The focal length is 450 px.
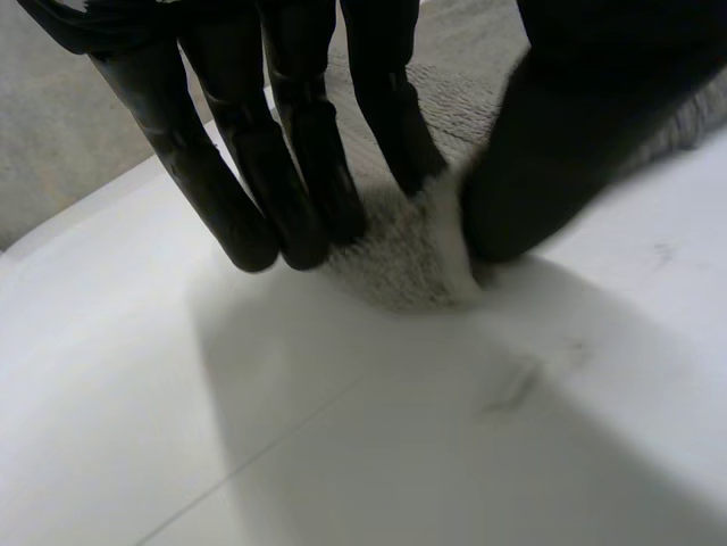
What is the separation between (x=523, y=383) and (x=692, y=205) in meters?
0.07

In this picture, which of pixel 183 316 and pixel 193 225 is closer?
pixel 183 316

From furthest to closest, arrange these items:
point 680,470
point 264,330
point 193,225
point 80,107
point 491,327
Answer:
point 80,107 → point 193,225 → point 264,330 → point 491,327 → point 680,470

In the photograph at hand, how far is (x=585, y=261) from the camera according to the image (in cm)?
11.2

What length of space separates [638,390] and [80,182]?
1.952ft

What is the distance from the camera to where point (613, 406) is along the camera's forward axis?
8.5cm

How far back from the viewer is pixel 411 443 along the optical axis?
0.09 metres

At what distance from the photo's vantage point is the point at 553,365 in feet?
0.31

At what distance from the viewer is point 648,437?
0.08m

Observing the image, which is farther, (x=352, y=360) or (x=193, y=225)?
(x=193, y=225)

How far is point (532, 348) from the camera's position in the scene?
0.325 feet

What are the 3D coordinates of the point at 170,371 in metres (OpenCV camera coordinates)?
(-0.067, 0.033, 0.154)

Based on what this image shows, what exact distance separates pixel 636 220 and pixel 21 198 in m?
0.60

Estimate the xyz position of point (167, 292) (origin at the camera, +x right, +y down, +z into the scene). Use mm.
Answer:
(-91, 7, 205)

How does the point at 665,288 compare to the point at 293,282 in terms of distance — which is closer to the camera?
the point at 665,288

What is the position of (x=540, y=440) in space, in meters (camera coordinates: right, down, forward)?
(0.033, 0.031, 0.084)

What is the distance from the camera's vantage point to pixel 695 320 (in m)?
0.09

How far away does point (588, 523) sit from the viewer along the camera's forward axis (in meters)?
0.07

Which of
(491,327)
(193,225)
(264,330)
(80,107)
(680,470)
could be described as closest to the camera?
(680,470)

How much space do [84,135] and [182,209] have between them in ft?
1.00

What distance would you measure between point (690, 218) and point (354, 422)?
0.10 m

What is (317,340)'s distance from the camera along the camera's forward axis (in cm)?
13.1

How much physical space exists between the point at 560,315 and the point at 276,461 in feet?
0.24
